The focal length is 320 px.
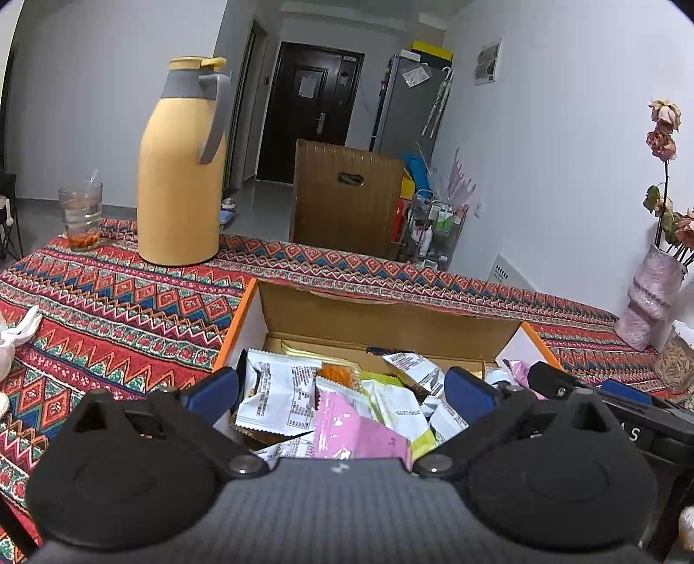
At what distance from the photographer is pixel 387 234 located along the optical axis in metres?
1.17

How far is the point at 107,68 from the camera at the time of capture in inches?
69.58

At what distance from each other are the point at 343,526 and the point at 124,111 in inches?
123.43

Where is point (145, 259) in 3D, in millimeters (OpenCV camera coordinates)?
(-304, -47, 435)

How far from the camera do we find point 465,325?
1.178 feet

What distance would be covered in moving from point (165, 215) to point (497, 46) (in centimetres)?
228.2

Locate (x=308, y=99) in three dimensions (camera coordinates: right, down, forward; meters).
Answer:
(-0.472, -2.706, 4.023)

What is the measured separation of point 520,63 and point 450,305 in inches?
68.04

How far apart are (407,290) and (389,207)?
26.31 inches

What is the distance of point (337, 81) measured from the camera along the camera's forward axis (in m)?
3.90

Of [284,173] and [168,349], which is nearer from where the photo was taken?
[168,349]

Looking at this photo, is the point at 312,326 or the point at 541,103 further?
the point at 541,103

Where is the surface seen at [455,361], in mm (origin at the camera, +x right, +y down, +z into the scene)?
(141, 89, 379)

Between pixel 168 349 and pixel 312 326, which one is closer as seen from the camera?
pixel 168 349

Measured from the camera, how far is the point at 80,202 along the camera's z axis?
0.38m

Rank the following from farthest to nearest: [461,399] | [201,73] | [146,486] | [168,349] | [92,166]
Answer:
1. [92,166]
2. [201,73]
3. [168,349]
4. [461,399]
5. [146,486]

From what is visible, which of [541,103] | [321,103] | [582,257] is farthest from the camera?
[321,103]

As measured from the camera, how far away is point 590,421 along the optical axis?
0.07m

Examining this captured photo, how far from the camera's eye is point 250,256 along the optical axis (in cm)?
52.9

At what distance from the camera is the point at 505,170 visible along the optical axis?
1.50m

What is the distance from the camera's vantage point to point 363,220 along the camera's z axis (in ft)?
3.69

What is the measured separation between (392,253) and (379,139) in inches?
54.01

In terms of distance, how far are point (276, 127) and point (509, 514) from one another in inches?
192.24
